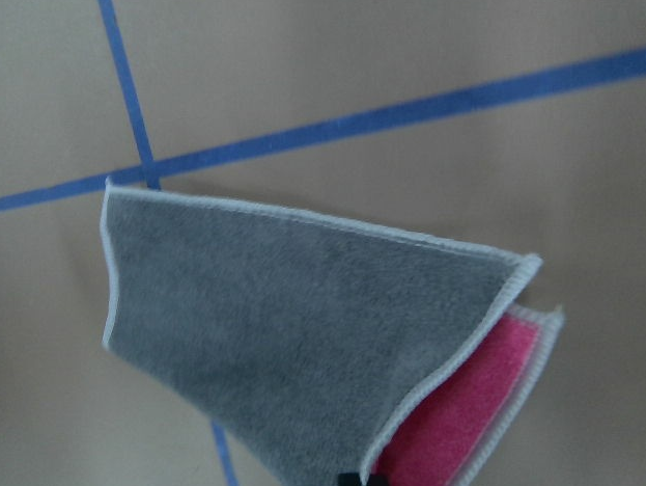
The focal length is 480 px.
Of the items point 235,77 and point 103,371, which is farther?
point 103,371

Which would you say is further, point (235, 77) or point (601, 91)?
point (235, 77)

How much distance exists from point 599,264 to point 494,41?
0.097 meters

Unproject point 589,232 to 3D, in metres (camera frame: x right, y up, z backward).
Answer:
(0.105, 0.004, -0.189)

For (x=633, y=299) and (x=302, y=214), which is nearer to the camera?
(x=633, y=299)

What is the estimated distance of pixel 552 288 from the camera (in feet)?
0.660

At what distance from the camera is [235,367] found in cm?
26.6

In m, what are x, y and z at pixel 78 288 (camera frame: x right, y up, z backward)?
(-0.176, -0.032, -0.343)

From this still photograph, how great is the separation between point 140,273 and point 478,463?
20.8cm

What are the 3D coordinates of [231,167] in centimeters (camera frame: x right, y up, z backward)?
(-4.8, 4.0, -25.3)

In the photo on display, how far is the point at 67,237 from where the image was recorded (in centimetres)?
33.1

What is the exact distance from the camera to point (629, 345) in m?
0.194

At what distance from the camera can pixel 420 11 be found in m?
0.192

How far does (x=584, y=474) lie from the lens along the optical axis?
0.719ft

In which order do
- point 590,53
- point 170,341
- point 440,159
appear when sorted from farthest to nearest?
point 170,341
point 440,159
point 590,53

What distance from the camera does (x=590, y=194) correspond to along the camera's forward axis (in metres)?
0.184

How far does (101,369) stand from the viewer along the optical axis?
360mm

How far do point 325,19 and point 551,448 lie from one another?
0.723 feet

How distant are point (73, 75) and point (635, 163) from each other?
294mm

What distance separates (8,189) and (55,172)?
0.192 ft

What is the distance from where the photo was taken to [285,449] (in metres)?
0.249

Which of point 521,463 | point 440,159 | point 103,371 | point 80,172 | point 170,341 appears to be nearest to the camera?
point 440,159

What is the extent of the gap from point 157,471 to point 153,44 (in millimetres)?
304
